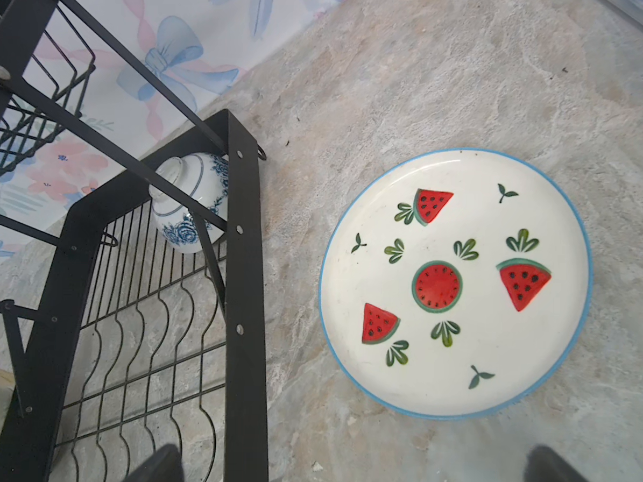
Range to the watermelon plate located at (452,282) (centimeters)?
approximately 27.2 centimeters

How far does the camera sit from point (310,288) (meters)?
approximately 0.351 meters

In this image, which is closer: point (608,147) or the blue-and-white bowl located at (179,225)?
point (608,147)

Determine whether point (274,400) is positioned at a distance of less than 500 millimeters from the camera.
yes

